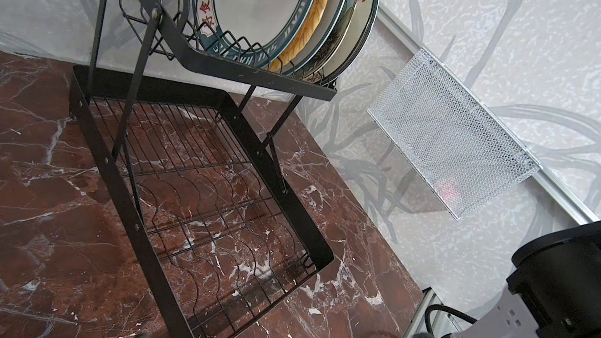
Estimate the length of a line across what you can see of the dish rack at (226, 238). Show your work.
Real span: about 33.7 cm
Edge pixels: (105, 183), (334, 88)
Span in the image = sqrt((334 - 105)^2 + (183 - 88)^2) = 248 px
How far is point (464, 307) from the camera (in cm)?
71.8
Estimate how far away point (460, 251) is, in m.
0.707
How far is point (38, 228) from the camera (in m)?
0.297
